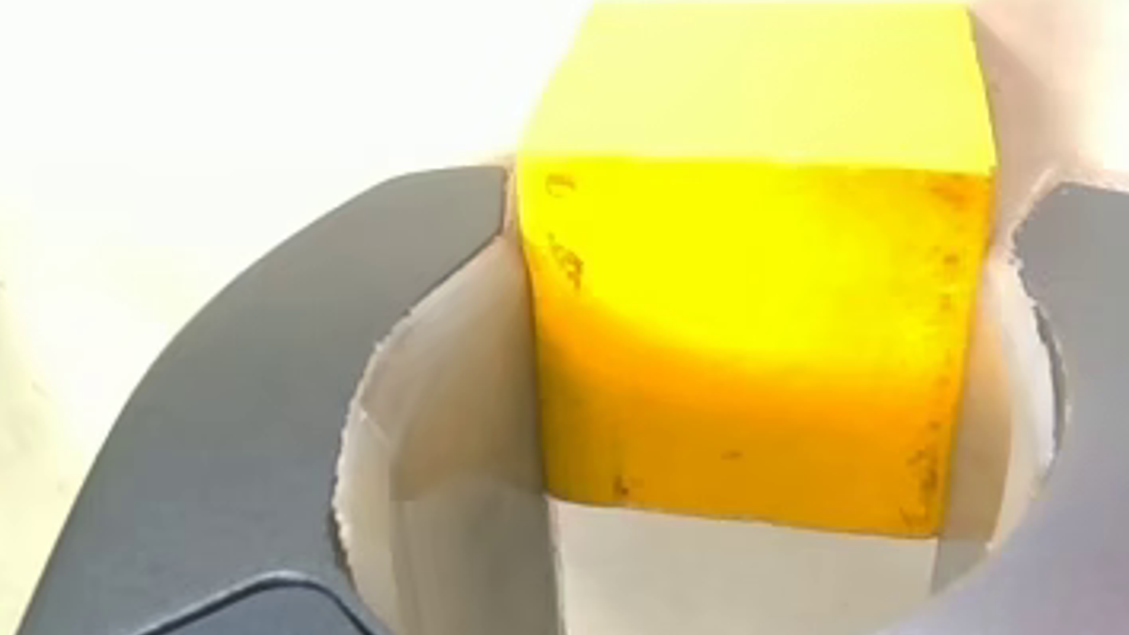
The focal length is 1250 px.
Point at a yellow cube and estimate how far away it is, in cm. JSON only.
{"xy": [751, 183], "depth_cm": 10.0}
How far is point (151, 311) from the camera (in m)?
0.182
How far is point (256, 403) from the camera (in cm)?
9.0
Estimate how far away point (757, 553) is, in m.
0.177
